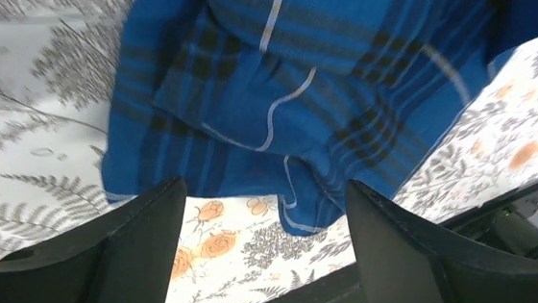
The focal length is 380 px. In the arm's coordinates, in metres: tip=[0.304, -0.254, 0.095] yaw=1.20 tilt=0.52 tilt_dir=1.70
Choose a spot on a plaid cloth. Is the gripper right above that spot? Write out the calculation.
Plaid cloth: pixel (305, 52)
Where the gripper would land: (234, 145)
Offset right in the image ~ 0.025 m
Offset up in the image ~ 0.046 m
Image right, in the arm's axes = (cos(yaw), sin(yaw)) = (cos(1.20), sin(1.20)) = (0.362, 0.932)
Image up, in the arm's axes = (-sin(yaw), cos(yaw)) = (-0.932, 0.362)
Move = offset right * image right + offset up * image up = 0.025 * (0.362, 0.932) + 0.046 * (-0.932, 0.362) = (-0.034, 0.040) m
Goal = tip + move = (0.304, -0.254) + (-0.034, 0.040) = (0.270, -0.214) m
Length of the move = sqrt((-0.034)**2 + 0.040**2) = 0.052 m
Lined up (within 0.02 m)? 0.052 >= 0.02, so no
